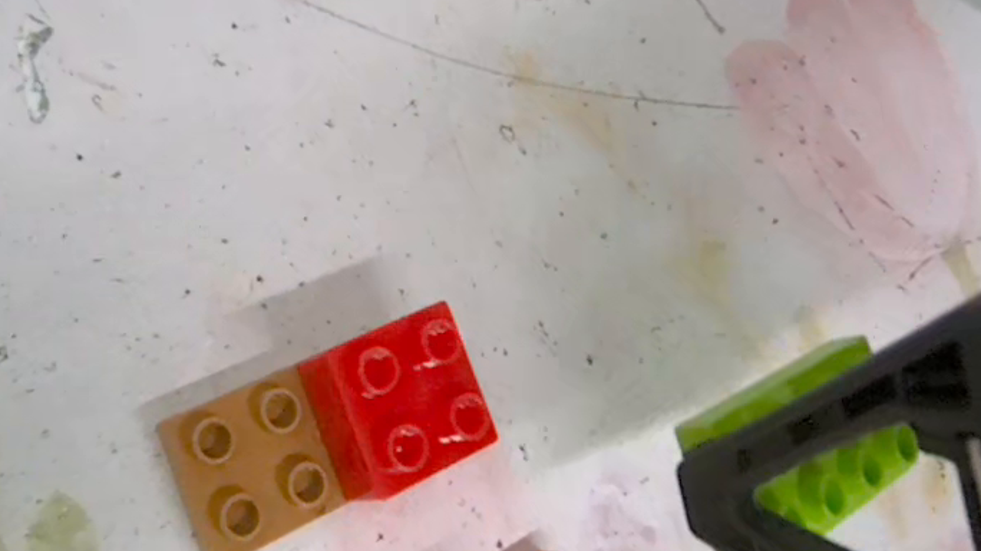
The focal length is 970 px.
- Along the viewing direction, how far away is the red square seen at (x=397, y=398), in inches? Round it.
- Estimated at 8 inches.
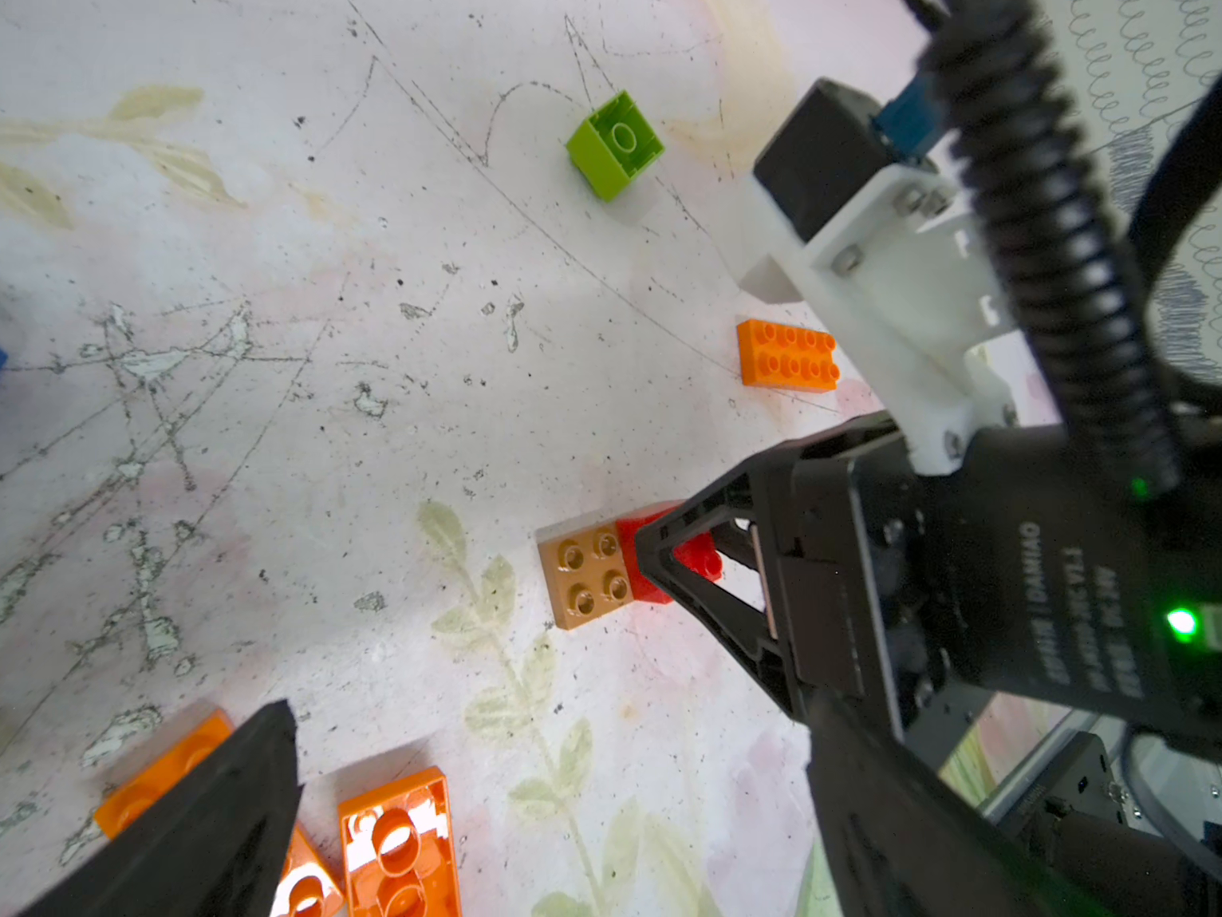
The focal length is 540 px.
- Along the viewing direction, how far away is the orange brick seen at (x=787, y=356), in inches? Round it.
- Estimated at 11 inches.
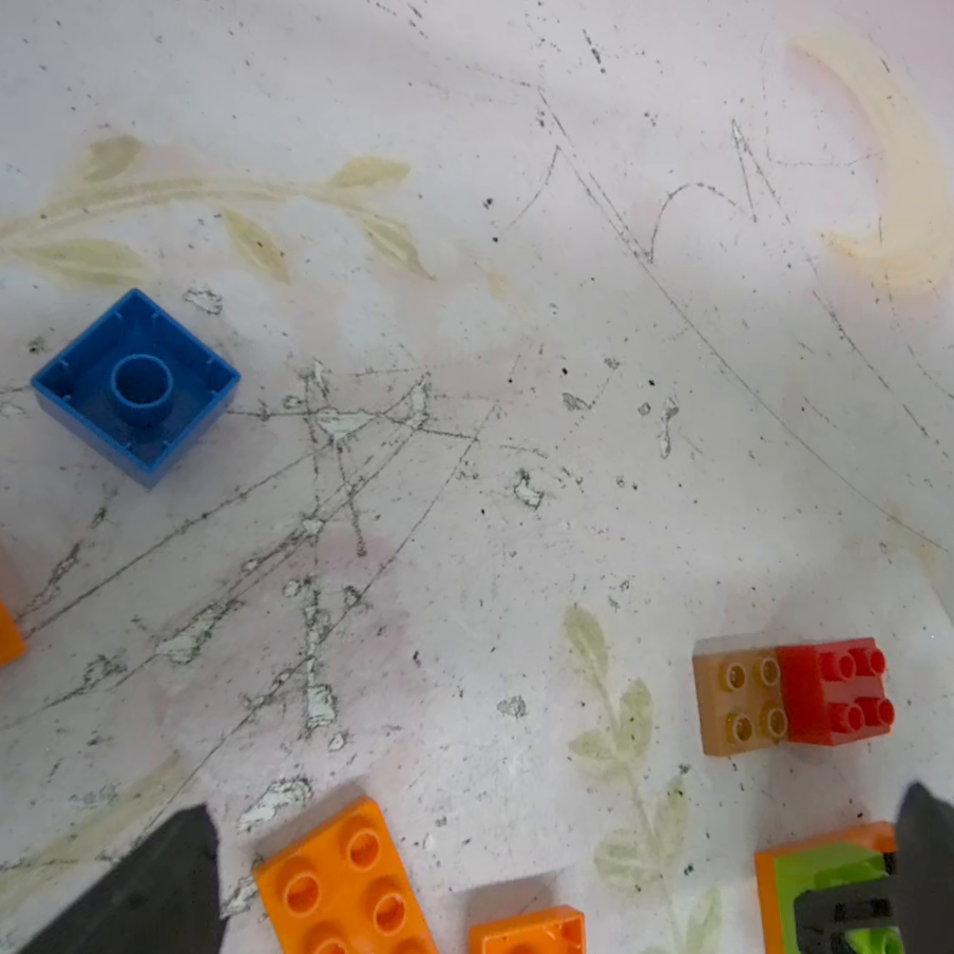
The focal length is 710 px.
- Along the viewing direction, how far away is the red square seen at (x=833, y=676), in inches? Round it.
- Estimated at 10 inches.
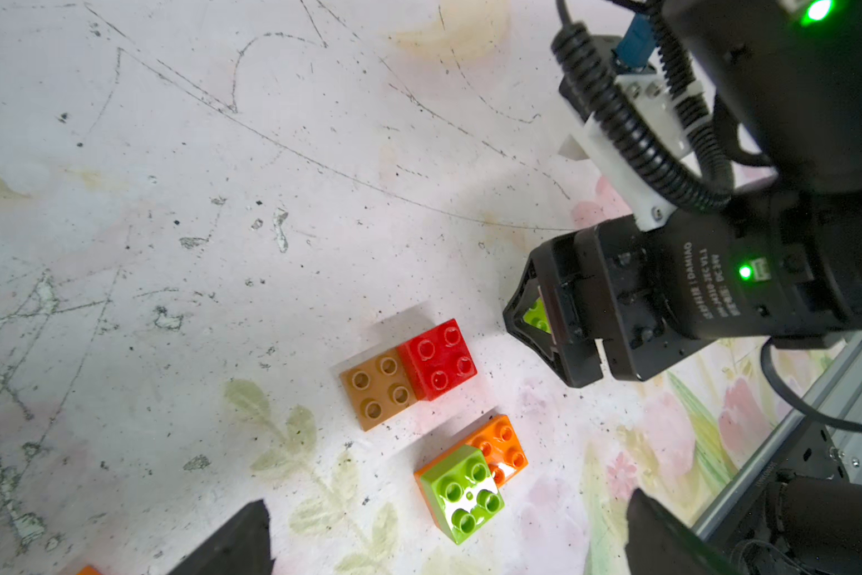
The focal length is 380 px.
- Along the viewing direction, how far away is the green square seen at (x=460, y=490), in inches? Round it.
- Estimated at 7 inches.
